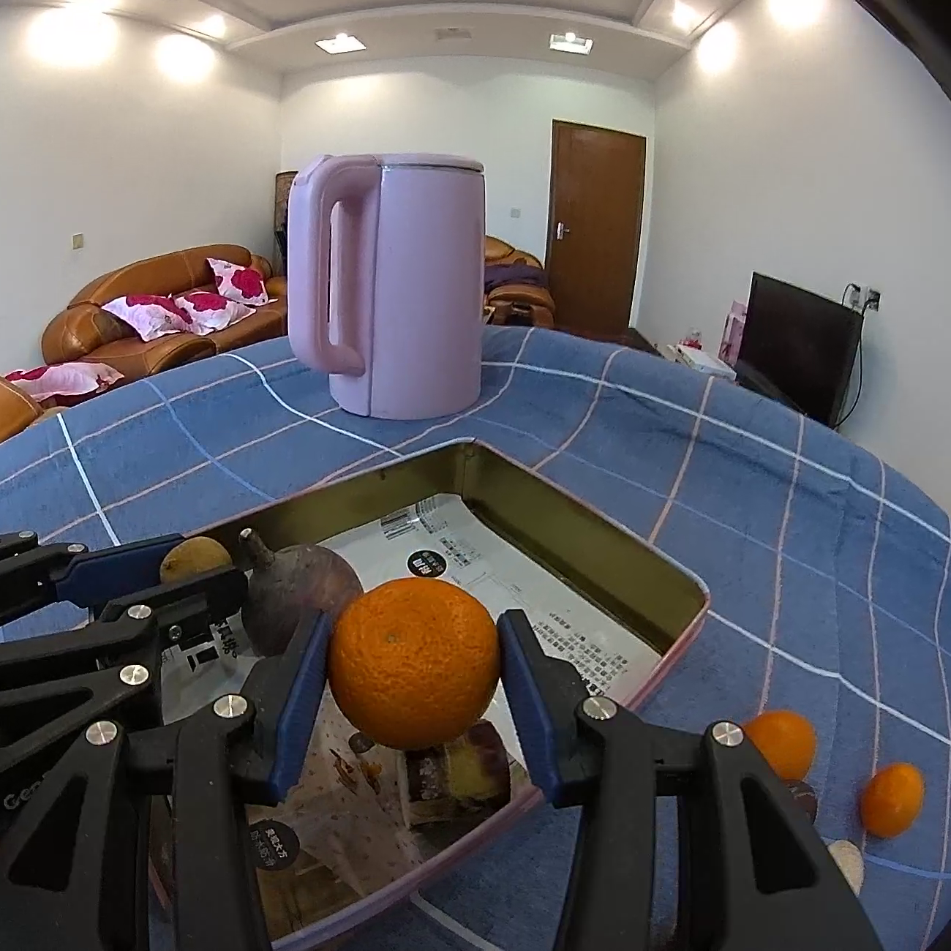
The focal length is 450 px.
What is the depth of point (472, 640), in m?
0.103
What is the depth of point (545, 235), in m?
3.423
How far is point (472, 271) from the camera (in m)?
0.318
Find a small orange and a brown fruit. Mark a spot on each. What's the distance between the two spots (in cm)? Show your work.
Small orange: at (415, 645), depth ≈ 10.1 cm
Brown fruit: at (200, 553), depth ≈ 14.3 cm
Difference in the image plane ≈ 7.6 cm
Depth difference = 14.3 − 10.1 = 4.2 cm
Distance = √(difference in the image plane² + depth difference²) = √(7.6² + 4.2²) = 8.7 cm
